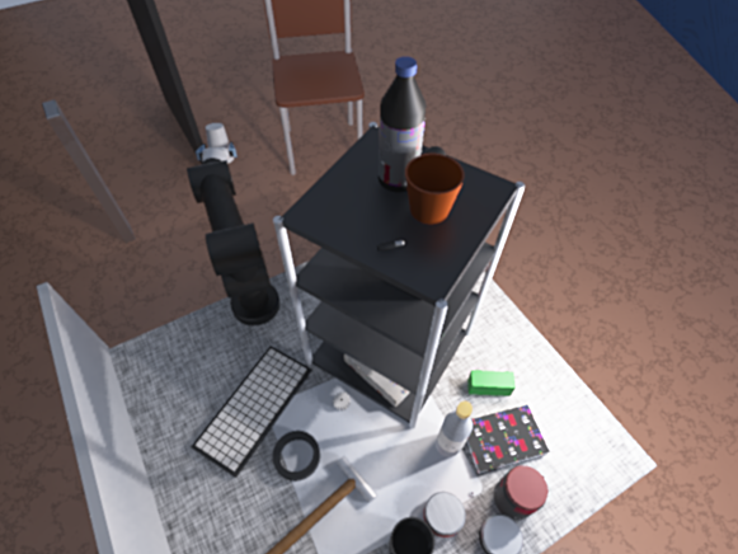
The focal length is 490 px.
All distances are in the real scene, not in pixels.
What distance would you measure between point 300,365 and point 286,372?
0.039 m

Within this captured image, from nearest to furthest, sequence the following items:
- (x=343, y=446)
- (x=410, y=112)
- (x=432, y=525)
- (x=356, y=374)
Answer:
1. (x=410, y=112)
2. (x=432, y=525)
3. (x=343, y=446)
4. (x=356, y=374)

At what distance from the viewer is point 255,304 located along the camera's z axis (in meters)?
1.261

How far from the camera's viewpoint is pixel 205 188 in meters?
1.258

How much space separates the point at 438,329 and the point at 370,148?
1.214 feet

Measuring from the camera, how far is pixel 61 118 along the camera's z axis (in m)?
1.855

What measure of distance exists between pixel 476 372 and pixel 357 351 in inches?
12.44

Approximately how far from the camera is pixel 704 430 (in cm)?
189.3

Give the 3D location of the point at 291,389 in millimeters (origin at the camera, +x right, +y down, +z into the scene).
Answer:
(-189, 274, 1177)

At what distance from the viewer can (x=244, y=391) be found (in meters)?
1.173

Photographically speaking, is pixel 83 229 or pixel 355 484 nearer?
pixel 355 484

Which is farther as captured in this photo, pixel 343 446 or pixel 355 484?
pixel 343 446

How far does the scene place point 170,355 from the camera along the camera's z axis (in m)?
1.248

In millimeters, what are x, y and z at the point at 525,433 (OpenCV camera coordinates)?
(359, 361, 1110)

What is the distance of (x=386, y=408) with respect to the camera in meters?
1.161

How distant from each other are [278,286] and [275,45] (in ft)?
5.481

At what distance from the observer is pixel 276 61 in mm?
2549
